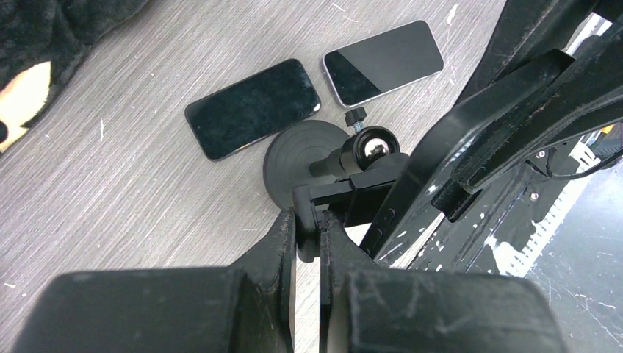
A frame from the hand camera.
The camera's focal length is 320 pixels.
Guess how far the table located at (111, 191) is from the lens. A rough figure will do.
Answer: 35 centimeters
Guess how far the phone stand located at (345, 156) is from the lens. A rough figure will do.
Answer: 18 centimeters
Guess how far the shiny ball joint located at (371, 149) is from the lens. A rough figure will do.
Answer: 17 centimeters
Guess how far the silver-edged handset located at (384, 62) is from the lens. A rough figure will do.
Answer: 39 centimeters
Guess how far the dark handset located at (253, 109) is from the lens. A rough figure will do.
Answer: 36 centimeters
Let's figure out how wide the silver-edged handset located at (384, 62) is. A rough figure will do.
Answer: 7 centimeters
